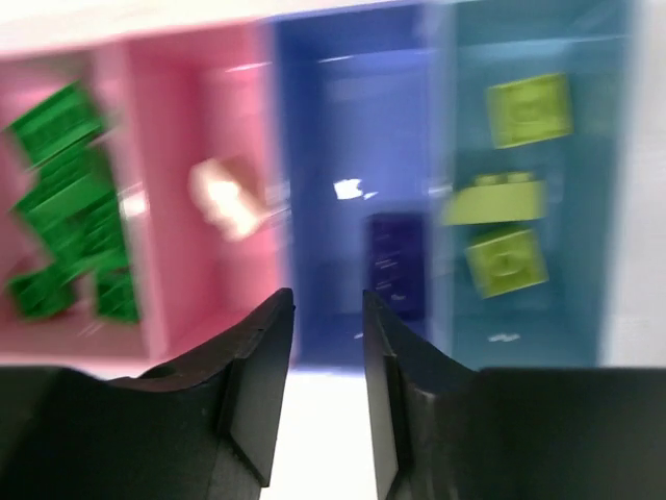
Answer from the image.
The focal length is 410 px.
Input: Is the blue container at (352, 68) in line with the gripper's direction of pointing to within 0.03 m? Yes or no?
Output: yes
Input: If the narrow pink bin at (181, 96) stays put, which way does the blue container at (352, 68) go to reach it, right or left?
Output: left
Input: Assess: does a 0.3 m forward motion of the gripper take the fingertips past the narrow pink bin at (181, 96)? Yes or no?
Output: yes
